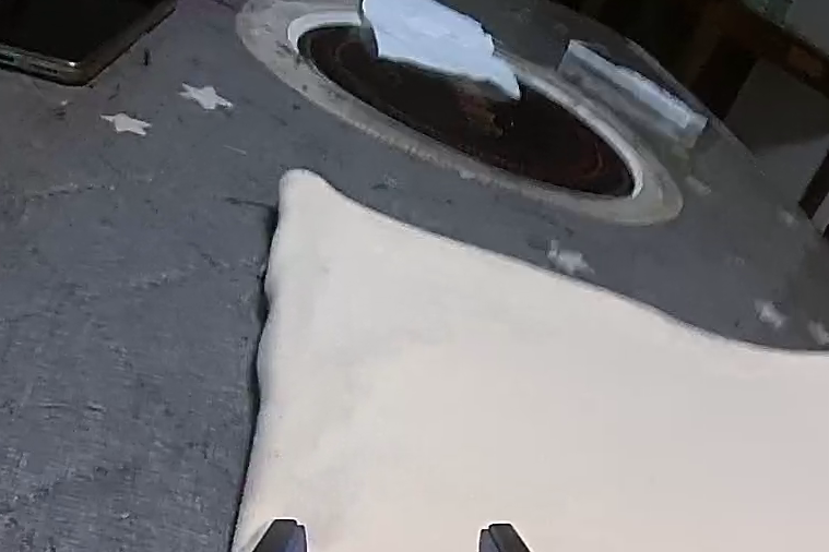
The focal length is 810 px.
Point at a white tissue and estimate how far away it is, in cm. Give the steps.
Pixel: (415, 27)
Opposite edges: (362, 6), (516, 78)
Size in pixels = √((516 - 362)² + (78 - 6)²) = 170 px
Actual size ≈ 13.1 cm
Depth = focal length · actual size / size in pixels = 810 · 13.1 / 170 = 62.4 cm
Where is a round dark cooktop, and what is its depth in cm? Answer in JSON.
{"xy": [530, 135], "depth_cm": 51.5}
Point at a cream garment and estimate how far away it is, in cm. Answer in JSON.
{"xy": [445, 392], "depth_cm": 23.6}
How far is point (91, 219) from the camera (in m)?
0.25
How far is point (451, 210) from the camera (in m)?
0.36
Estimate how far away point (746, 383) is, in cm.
32.1
